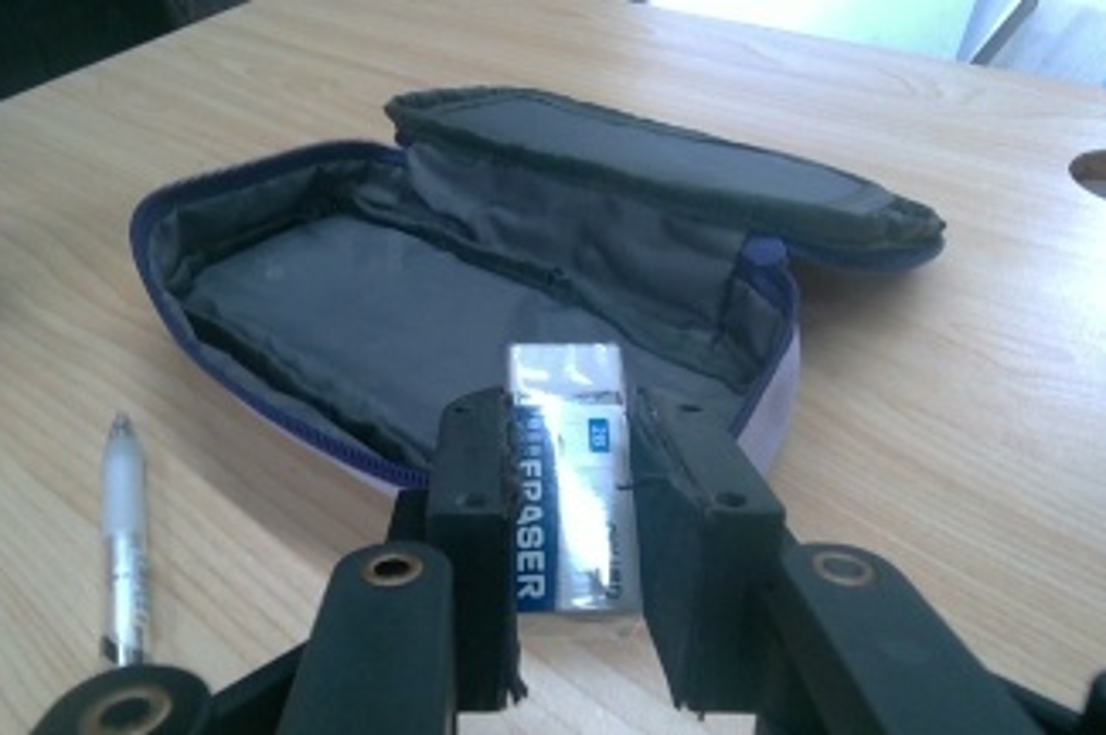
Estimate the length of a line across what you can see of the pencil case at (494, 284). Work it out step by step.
Physical size ≈ 23.7 cm
Opposite edges: (154, 301), (916, 263)
Apparent size = sqrt((916 - 154)^2 + (301 - 263)^2) = 763 px
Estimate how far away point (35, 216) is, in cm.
34.9
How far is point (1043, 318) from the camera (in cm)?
25.1
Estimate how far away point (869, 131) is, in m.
0.35
